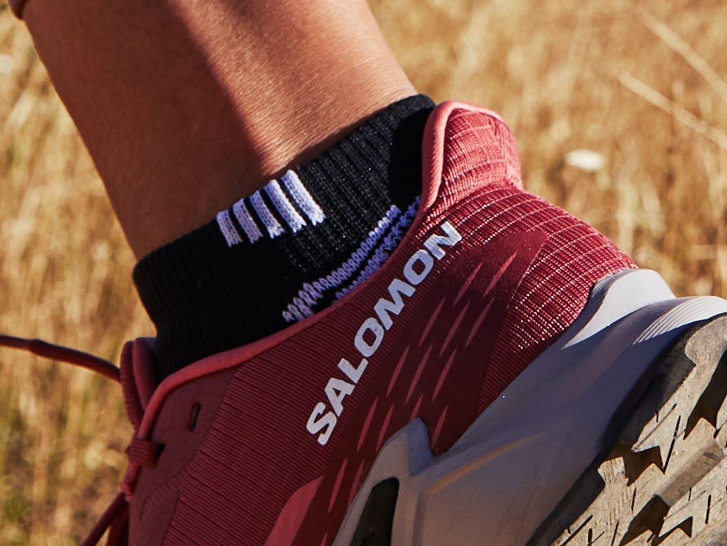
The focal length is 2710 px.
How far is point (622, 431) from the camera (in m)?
0.58
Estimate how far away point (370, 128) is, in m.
0.64
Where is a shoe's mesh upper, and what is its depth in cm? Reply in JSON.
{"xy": [266, 437], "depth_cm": 63.4}
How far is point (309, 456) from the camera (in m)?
0.62
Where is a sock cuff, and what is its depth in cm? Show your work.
Pixel: (288, 242)
Edges: (155, 348), (434, 106)
Size in pixels = sqrt((434 - 155)**2 + (348 - 106)**2) = 369 px
Physical size ~ 8.6 cm
Distance = focal length * physical size / size in pixels = 2710 * 8.6 / 369 = 63.2 cm
